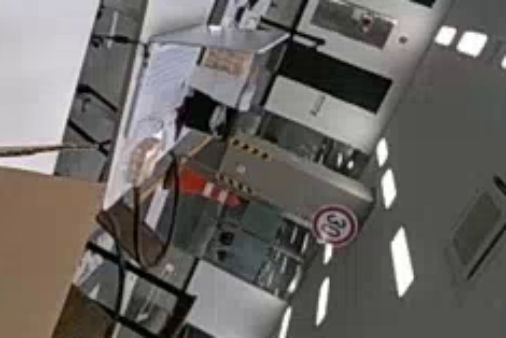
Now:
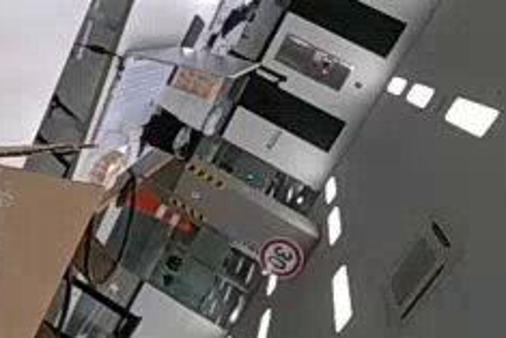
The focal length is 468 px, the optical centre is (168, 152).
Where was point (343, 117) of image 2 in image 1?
[389, 75]
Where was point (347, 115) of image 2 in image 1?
[394, 72]
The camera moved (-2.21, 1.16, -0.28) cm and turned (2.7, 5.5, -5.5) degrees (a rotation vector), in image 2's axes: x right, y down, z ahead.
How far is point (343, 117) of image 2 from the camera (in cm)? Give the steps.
In image 1: (389, 75)
Lens distortion: small
Without the rotation = (389, 75) rotated by (-2.7, -5.5, 5.5) degrees = (340, 118)
Shift in x = 340 - 343 = -3 px, too small to triangulate
Estimated depth ≈ 834.9 cm
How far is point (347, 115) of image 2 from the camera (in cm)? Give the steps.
In image 1: (394, 72)
Lens distortion: small
Without the rotation = (394, 72) rotated by (-2.7, -5.5, 5.5) degrees = (345, 116)
Shift in x = 345 - 347 = -2 px, too small to triangulate
Estimated depth ≈ 832.9 cm
